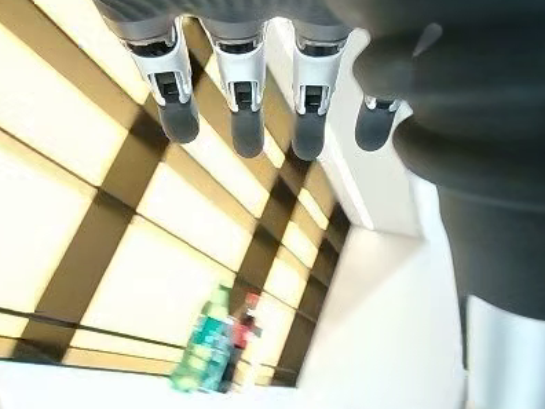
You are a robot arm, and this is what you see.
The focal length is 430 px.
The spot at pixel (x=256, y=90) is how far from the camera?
174 millimeters
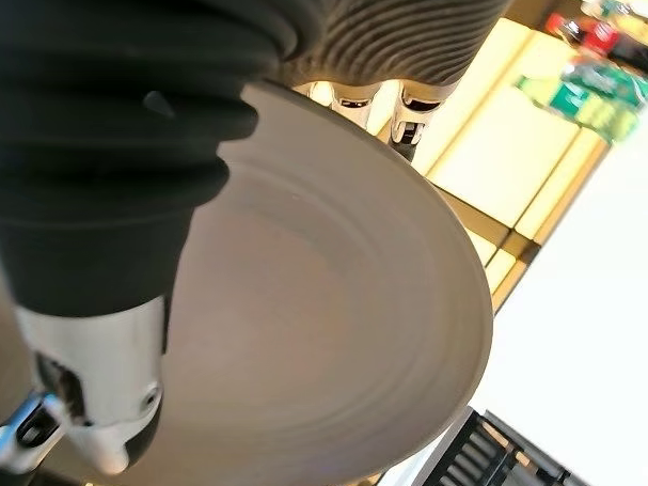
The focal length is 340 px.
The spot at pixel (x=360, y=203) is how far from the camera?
119 millimeters
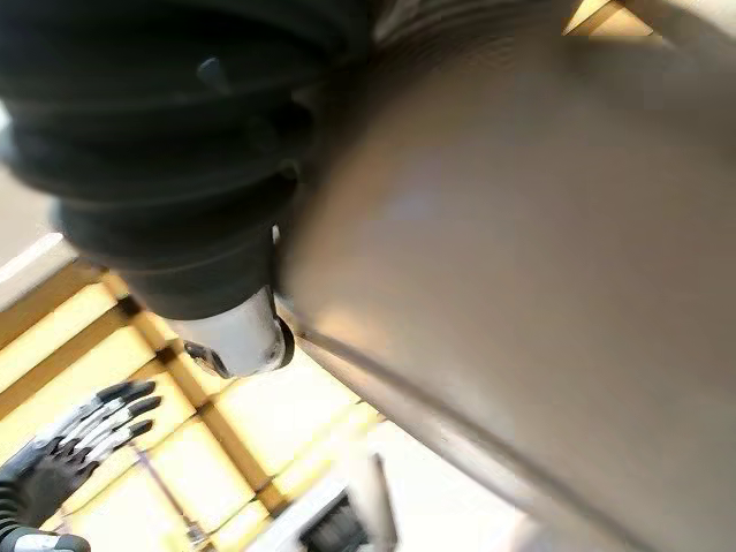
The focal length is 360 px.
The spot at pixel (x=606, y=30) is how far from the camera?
82 millimeters
